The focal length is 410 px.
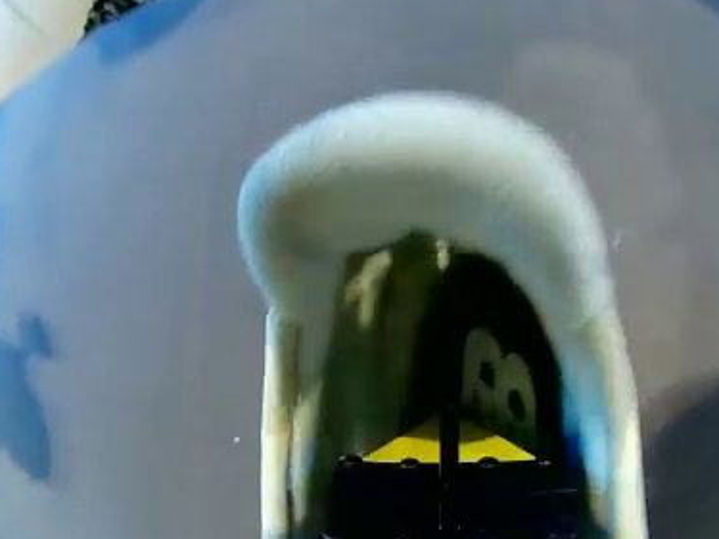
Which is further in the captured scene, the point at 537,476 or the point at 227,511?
the point at 227,511

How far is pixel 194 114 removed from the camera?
0.680ft

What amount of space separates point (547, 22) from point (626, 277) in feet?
0.446

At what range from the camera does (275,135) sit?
0.188 meters

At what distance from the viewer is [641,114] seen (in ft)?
0.469

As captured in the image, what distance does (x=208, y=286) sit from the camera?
183mm

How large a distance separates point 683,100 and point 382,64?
15.2 centimetres

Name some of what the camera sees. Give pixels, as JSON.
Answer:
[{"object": "padded heel collar", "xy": [418, 160]}]

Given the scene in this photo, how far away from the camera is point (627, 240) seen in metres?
0.137

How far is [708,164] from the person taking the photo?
13.0 centimetres

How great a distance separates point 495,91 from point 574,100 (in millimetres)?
37

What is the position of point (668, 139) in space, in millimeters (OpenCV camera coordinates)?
(136, -61, 137)

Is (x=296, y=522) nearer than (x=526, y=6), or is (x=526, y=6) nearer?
(x=296, y=522)

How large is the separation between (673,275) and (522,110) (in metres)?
0.098

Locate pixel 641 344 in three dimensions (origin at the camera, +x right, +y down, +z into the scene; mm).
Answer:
(108, 31, 128)

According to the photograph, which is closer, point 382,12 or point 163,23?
point 382,12

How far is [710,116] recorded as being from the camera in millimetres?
132

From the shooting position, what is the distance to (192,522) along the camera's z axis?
16.6cm
